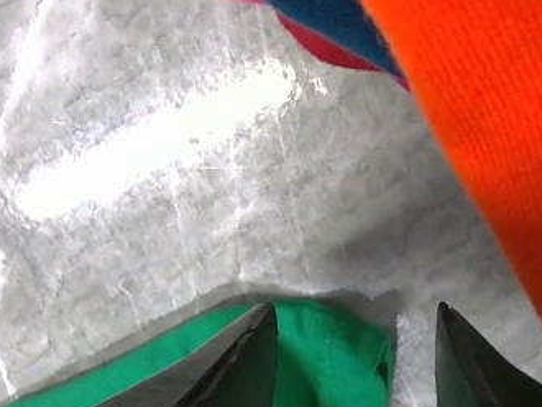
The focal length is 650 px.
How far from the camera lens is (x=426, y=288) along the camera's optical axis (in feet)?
0.53

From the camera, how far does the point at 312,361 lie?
17.3 cm

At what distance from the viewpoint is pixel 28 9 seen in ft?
0.56

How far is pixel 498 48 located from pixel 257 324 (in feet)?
0.32

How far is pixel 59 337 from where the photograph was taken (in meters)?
0.20

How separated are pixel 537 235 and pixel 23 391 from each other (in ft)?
0.62

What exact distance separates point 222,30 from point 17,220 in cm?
7.9

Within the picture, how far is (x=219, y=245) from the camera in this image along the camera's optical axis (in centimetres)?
17.3

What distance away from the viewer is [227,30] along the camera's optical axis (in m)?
0.16

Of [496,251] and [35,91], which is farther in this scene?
[35,91]

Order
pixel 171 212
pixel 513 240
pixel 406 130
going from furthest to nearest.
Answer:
pixel 171 212
pixel 406 130
pixel 513 240

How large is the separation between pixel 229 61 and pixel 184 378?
0.274ft

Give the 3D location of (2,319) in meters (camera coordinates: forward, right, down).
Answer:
(0.198, -0.077, 0.034)

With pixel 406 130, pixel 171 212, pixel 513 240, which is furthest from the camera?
pixel 171 212

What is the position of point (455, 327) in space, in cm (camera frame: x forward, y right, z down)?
(12.3, 3.6, 2.4)

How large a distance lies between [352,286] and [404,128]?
43 mm

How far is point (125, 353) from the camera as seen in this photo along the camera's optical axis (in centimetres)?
19.0

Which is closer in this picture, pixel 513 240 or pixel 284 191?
pixel 513 240

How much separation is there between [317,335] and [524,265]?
0.12 meters

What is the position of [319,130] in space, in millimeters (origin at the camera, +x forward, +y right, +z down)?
(158, 12, -18)

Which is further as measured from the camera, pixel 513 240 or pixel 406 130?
pixel 406 130

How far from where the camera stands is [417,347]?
0.545 feet

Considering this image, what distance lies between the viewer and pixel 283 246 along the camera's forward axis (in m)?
0.17
